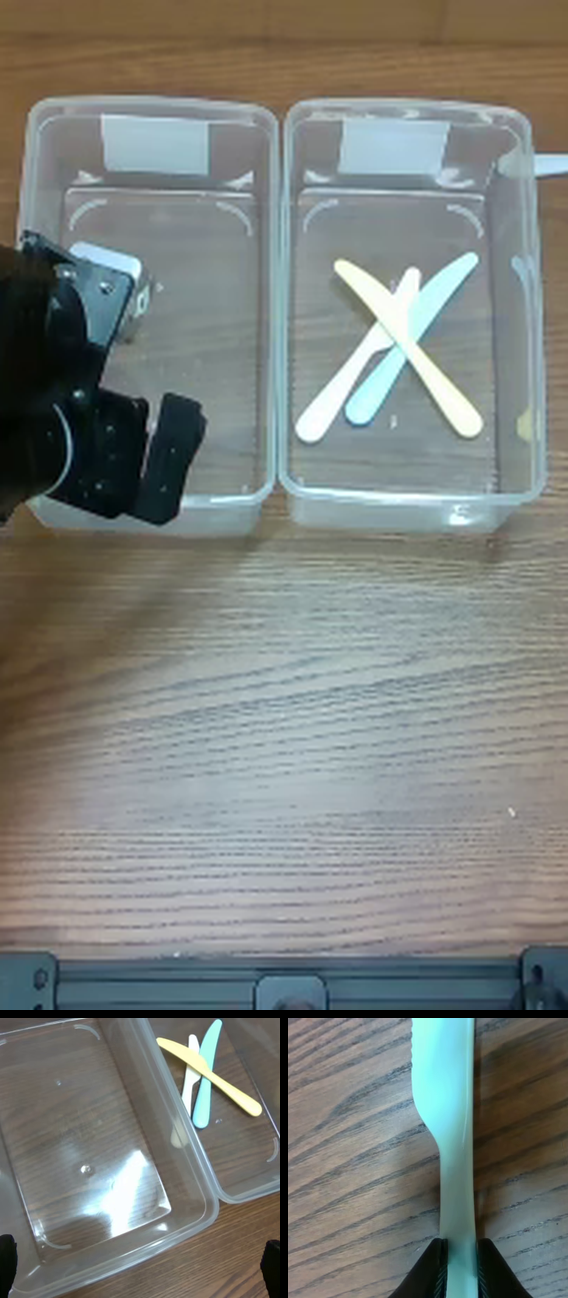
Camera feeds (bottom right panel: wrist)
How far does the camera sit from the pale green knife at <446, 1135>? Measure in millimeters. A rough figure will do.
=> 86 millimeters
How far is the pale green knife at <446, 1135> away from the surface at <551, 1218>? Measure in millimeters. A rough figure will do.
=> 52 millimeters
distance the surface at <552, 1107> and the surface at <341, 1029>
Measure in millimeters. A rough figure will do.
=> 73 millimeters
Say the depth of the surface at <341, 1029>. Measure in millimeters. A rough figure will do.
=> 84 millimeters
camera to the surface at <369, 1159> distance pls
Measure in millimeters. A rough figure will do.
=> 97 millimeters
